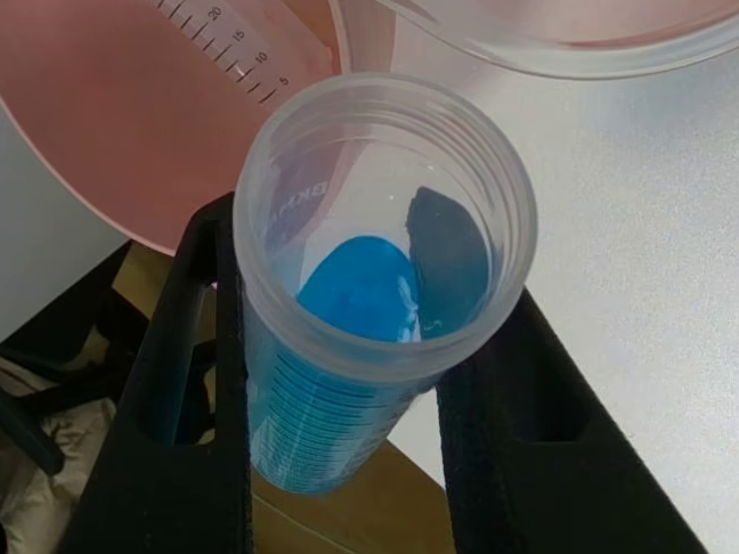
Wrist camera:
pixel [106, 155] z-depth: 256 millimeters
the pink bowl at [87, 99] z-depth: 255 millimeters
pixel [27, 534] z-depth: 862 millimeters
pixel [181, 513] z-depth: 71 millimeters
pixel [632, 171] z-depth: 237 millimeters
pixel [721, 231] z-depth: 235 millimeters
